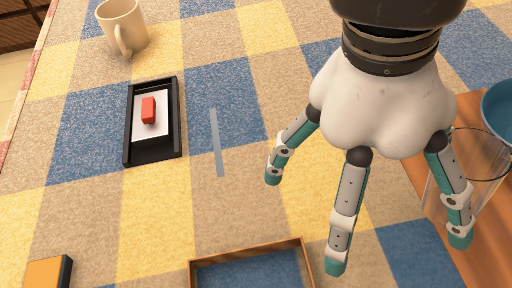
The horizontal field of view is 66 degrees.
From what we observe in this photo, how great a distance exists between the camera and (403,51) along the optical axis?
8.83 inches

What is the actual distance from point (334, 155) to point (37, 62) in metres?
0.650

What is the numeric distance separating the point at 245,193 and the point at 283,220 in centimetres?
6.8

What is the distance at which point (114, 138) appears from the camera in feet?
2.116

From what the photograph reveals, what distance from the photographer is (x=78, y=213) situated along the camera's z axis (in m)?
0.557

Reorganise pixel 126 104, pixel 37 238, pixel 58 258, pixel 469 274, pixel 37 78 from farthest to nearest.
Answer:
pixel 37 78 > pixel 126 104 > pixel 37 238 > pixel 58 258 > pixel 469 274

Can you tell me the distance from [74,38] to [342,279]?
2.483ft

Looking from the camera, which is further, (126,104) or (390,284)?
(126,104)

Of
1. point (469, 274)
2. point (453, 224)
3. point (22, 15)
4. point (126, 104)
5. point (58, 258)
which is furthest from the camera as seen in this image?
point (22, 15)

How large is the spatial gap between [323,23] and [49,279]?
0.635 metres

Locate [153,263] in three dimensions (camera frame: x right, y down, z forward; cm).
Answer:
(-12.9, 15.0, 49.2)

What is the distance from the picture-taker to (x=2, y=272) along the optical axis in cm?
51.1

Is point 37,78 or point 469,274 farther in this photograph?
point 37,78

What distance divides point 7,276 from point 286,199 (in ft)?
1.233

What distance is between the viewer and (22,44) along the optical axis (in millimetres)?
2287

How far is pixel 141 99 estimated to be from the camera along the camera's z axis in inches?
26.35

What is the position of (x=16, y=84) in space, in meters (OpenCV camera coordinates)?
(-1.282, -0.319, 2.096)

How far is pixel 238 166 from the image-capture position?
0.574 m

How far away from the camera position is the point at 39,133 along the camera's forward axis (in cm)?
67.7

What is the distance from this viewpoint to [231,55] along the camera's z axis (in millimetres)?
750

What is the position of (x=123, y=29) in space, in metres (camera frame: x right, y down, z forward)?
(-0.254, -0.220, 0.751)

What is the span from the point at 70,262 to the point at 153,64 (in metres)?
0.405

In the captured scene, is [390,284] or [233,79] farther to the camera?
[233,79]
